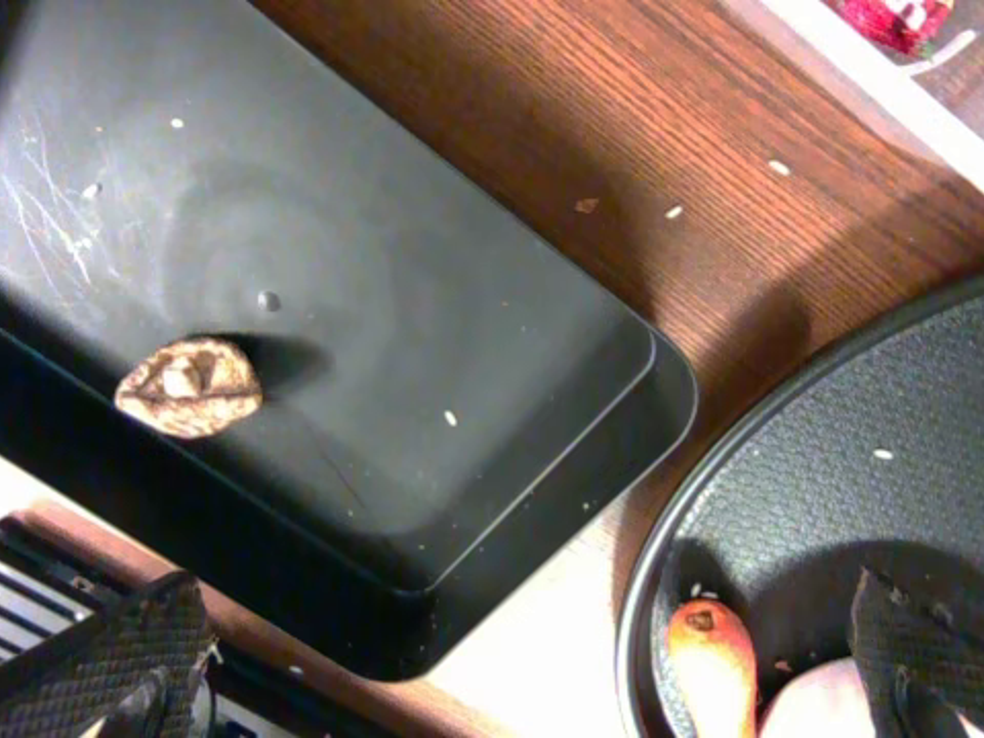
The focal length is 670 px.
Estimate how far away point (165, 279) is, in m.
0.245
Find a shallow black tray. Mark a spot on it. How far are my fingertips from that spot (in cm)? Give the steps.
Where the fingertips would meet: at (528, 606), depth ≈ 9.5 cm
Shallow black tray: at (171, 175), depth ≈ 22.9 cm
Ahead = object depth - fingertip depth = 22.9 - 9.5 = 13.4 cm
Right of the fingertips ≈ -12.5 cm
Down from the fingertips ≈ -10.1 cm
Straight-line distance = √(ahead² + right² + down²) = √(13.4² + (-12.5)² + (-10.1)²) = 20.9 cm
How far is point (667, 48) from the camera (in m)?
0.203
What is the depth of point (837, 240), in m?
0.222
